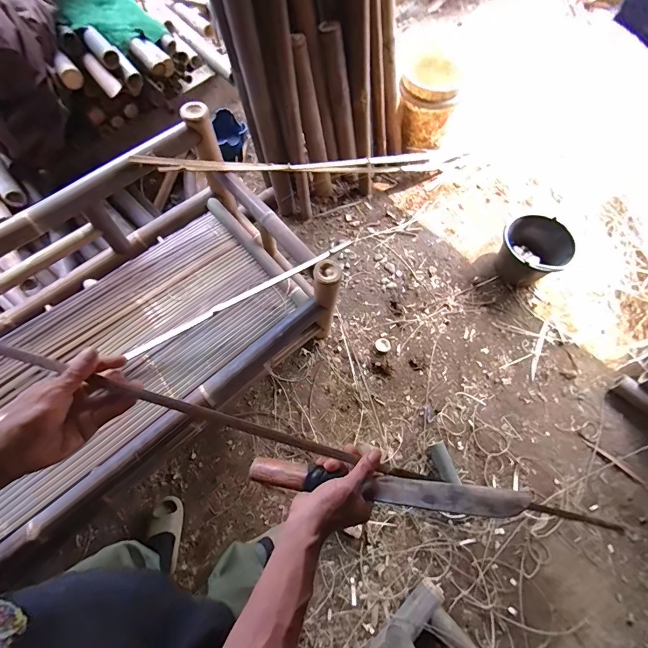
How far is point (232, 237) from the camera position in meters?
1.259

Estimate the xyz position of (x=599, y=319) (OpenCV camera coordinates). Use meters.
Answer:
(1.113, -0.018, 1.413)

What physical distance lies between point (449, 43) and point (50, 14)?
81.08 inches

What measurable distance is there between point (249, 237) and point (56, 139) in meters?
0.748

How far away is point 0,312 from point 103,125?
32.70 inches

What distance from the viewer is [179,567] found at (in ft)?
3.715

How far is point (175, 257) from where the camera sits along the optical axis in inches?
48.40

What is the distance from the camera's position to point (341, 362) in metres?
1.392

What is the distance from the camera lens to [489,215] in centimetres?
162.6

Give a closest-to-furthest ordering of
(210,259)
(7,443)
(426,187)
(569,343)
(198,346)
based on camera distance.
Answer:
(7,443) < (198,346) < (210,259) < (569,343) < (426,187)

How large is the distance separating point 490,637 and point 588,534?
1.481 feet

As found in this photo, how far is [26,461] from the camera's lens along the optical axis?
34.3cm

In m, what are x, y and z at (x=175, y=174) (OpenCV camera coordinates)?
(-0.715, -0.717, 1.683)

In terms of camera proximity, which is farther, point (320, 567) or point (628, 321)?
point (628, 321)

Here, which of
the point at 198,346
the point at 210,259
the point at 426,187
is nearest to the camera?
the point at 198,346

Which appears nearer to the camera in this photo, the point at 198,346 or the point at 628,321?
the point at 198,346

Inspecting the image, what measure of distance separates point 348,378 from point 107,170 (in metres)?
1.039

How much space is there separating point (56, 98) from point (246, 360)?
3.547 ft

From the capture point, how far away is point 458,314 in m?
1.461

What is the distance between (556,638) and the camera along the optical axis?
106.1cm

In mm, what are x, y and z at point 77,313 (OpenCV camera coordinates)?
(-790, -34, 1120)

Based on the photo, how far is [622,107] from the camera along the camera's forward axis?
1998 millimetres

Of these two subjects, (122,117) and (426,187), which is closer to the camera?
(122,117)
